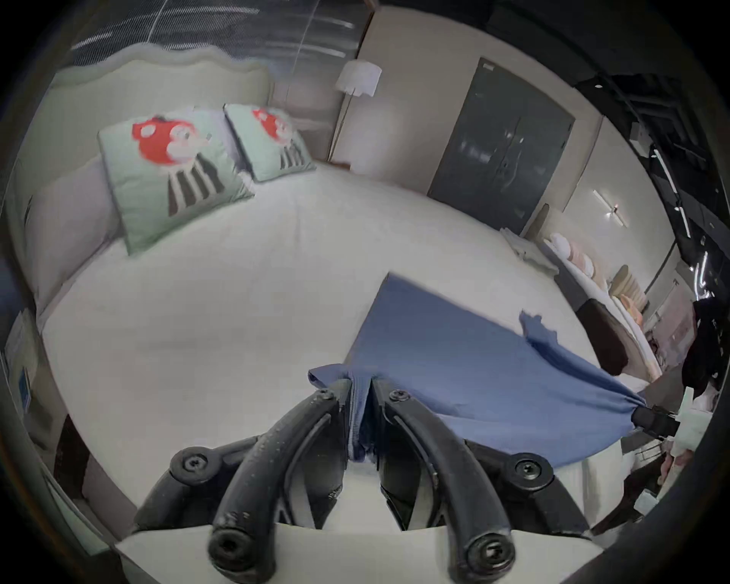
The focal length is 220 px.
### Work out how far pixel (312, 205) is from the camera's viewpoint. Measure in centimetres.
63.9 centimetres

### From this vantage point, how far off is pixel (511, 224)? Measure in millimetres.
2481 millimetres

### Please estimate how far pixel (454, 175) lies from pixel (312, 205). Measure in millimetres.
2416 millimetres

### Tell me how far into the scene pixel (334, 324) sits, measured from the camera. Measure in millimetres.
326 millimetres

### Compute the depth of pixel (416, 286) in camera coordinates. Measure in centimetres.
45.7 centimetres

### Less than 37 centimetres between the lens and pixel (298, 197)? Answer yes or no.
No

